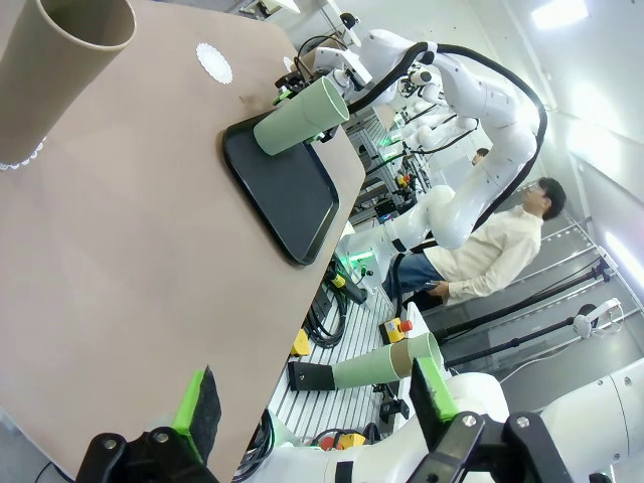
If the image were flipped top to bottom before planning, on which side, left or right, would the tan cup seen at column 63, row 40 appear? left
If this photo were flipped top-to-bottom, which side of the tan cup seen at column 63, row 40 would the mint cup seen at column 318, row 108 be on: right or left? right
